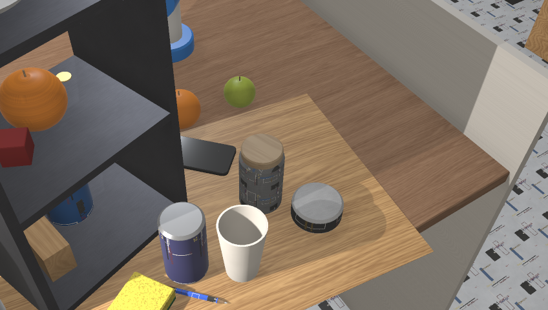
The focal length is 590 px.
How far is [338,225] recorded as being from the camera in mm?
959

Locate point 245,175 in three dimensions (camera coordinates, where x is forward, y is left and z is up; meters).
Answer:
(0.904, 0.044, -0.031)

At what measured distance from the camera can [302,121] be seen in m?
1.123

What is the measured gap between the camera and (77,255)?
88.5 cm

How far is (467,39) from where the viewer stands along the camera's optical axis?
1019mm

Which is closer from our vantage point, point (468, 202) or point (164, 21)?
point (164, 21)

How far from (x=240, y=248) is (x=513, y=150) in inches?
21.26

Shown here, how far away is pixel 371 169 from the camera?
104.7 centimetres

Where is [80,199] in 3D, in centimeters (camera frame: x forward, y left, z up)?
(89.2, 29.5, -6.7)

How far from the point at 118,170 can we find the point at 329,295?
41.6cm

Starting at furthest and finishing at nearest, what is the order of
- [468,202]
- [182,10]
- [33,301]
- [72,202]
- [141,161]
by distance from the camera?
[182,10], [468,202], [141,161], [72,202], [33,301]

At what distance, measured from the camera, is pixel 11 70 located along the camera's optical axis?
1.193m

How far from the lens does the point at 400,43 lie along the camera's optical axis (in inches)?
46.02

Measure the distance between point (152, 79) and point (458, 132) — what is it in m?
0.622

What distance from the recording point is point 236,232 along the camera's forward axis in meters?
0.874

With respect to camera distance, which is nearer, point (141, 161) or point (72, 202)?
point (72, 202)

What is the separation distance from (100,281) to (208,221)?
0.192m
